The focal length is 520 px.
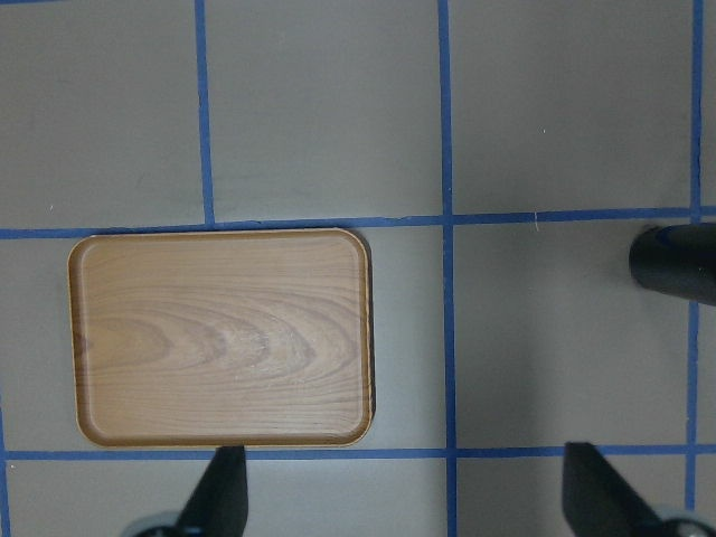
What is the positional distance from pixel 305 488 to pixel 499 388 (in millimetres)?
228

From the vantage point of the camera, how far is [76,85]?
529 millimetres

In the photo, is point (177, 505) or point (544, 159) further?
point (177, 505)

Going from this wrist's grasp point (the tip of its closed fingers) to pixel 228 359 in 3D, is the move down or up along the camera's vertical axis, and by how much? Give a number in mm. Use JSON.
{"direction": "down", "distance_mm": 37}

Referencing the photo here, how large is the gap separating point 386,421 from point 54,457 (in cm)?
36.1

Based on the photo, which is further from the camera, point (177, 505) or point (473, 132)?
point (177, 505)

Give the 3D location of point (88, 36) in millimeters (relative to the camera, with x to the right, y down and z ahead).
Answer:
(-279, -236, 525)

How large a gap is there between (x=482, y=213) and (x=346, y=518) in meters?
0.349

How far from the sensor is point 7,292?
0.547 metres

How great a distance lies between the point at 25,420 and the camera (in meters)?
0.555

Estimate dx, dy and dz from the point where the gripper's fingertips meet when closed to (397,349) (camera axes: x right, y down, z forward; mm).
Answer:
(24, 26, 371)

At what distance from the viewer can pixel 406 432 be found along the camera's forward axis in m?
0.536

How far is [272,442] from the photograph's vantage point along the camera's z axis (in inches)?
21.34

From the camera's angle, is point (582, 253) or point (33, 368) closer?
point (582, 253)

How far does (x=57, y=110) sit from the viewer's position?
53.2 cm

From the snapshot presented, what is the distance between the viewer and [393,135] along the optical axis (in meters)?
0.518

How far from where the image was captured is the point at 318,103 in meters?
0.519

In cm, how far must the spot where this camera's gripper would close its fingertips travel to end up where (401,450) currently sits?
40.1

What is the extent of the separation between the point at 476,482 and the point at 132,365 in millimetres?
379

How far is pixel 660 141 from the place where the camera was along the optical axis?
506 millimetres

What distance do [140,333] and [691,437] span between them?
1.892ft

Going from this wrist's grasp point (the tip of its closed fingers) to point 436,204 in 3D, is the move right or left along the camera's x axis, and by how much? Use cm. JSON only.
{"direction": "right", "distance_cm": 6.2}

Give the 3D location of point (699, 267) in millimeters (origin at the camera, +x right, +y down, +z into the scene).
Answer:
(260, 0, 398)

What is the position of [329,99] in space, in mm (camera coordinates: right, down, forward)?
(-34, -169, 519)

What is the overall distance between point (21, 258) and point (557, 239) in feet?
1.821
